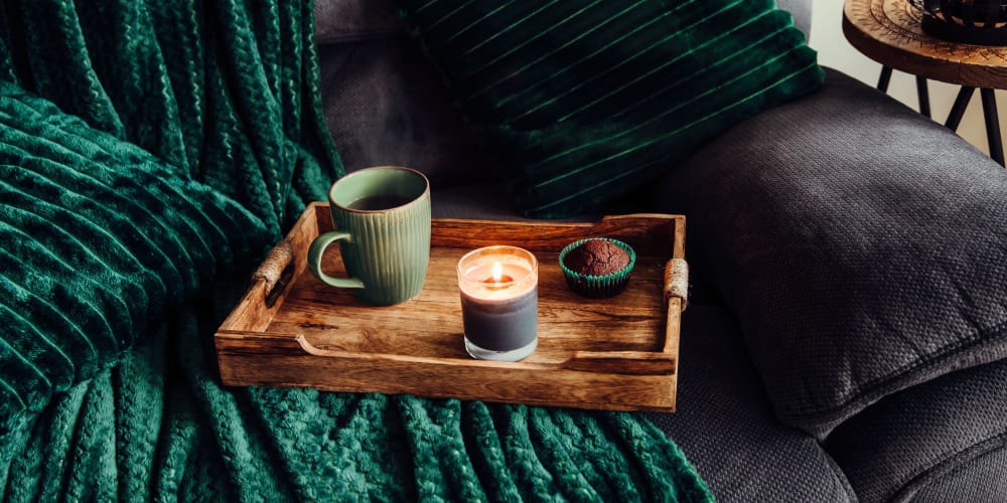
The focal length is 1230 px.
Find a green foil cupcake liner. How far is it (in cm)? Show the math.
Position in the image: (597, 281)
Edge pixels: (563, 274), (631, 271)
Span in the image = sqrt((631 - 563)**2 + (274 - 271)**2) = 68 px
Physical span ~ 6.2 cm
Depth = focal length * physical span / span in the image = 1230 * 6.2 / 68 = 112.1 cm
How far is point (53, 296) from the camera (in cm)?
105.4
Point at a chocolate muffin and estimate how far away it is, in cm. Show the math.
Position in the image: (597, 267)
Edge pixels: (560, 267), (632, 266)
Span in the image = sqrt((632 - 560)**2 + (267 - 266)**2) = 72 px
Physical span ~ 6.6 cm
Depth = focal length * physical span / span in the image = 1230 * 6.6 / 72 = 112.8 cm
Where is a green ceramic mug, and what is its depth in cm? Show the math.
Position in the image: (379, 233)
Edge pixels: (372, 303), (386, 166)
Span in the image = sqrt((386 - 372)**2 + (303 - 166)**2) = 138 px
Physical span ~ 12.2 cm
Depth = focal length * physical span / span in the image = 1230 * 12.2 / 138 = 108.7 cm
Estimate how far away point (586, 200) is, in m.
1.333
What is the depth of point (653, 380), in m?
1.003
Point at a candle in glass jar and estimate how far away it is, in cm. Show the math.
Position in the image: (499, 303)
Edge pixels: (496, 246), (502, 360)
Span in the image = sqrt((502 - 496)**2 + (360 - 246)**2) = 114 px
Physical span ~ 9.5 cm
Depth = focal length * physical span / span in the image = 1230 * 9.5 / 114 = 102.5 cm
